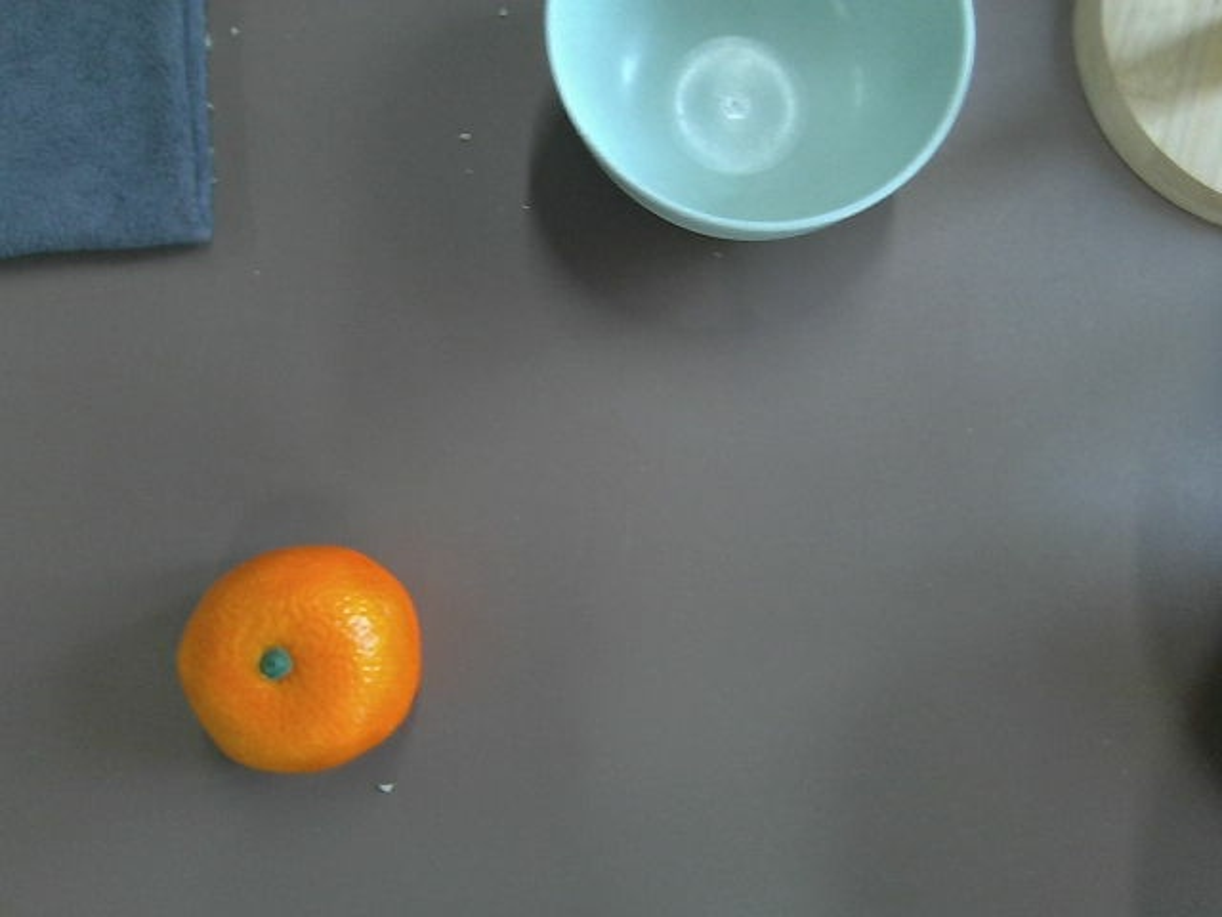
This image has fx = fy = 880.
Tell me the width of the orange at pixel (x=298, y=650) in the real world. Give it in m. 0.073 metres.
